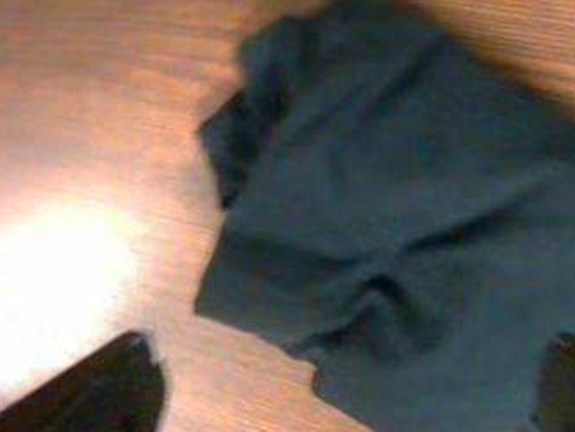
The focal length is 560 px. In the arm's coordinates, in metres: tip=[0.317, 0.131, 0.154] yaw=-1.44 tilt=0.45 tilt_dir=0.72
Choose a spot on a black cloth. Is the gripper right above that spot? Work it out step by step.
Black cloth: at (446, 228)
Where the gripper would land: (434, 261)
Gap right in the image ≈ 0.004 m
Gap up in the image ≈ 0.014 m
Image right, in the arm's axes = (cos(yaw), sin(yaw)) = (cos(-1.44), sin(-1.44)) = (0.130, -0.991)
Image up, in the arm's axes = (-sin(yaw), cos(yaw)) = (0.991, 0.130)
Move = gap right · image right + gap up · image up = 0.004 · (0.130, -0.991) + 0.014 · (0.991, 0.130) = (0.014, -0.002) m
Goal = tip + move = (0.317, 0.131) + (0.014, -0.002) = (0.331, 0.129) m
Distance to move = √(0.014² + (-0.002)²) = 0.014 m
Lined up (within 0.02 m)? 0.014 < 0.02, so yes
